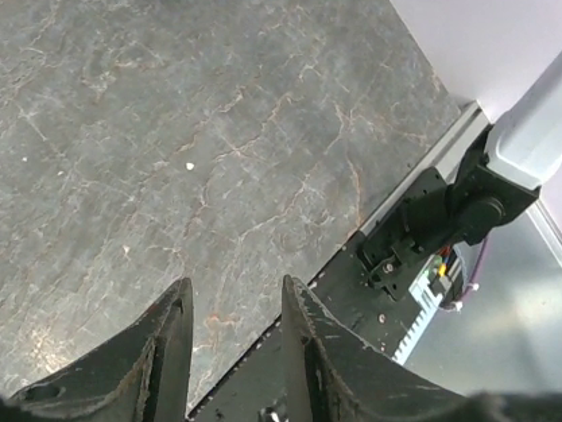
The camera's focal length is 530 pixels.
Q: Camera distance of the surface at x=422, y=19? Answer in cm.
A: Approximately 78.3 cm.
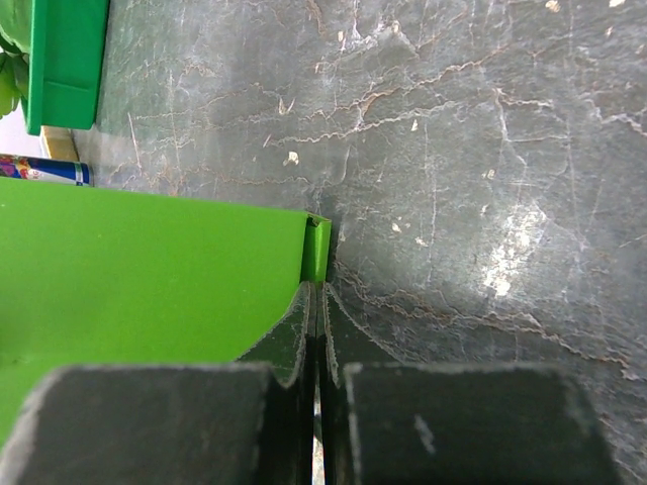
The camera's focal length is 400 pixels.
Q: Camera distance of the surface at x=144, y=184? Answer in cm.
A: Approximately 32.3 cm.
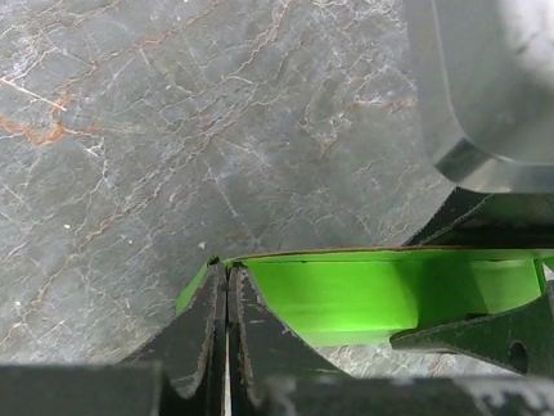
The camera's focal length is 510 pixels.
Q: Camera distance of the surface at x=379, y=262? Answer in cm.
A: Approximately 17.7 cm.
